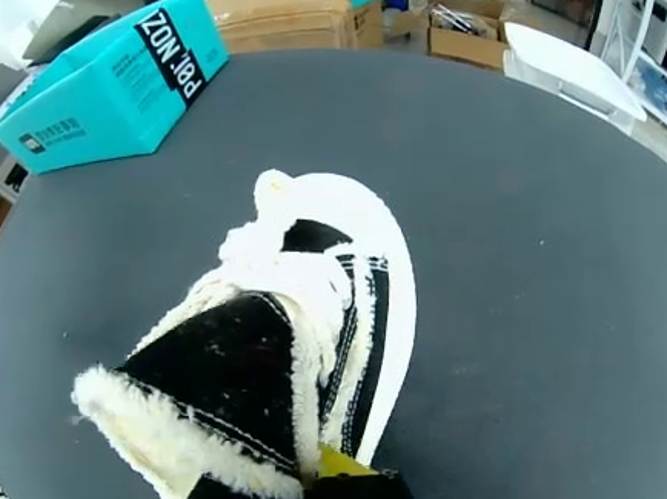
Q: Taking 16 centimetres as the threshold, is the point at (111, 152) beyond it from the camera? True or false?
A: true
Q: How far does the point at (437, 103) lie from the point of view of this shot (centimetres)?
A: The depth is 32.0 centimetres.
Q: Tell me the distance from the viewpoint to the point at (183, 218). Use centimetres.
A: Somewhere near 27.3 centimetres.
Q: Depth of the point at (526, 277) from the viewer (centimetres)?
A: That's 21.4 centimetres.
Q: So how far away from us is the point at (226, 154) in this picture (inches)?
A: Maybe 12.2 inches.
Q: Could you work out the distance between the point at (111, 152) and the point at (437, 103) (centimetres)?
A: About 39.3 centimetres.
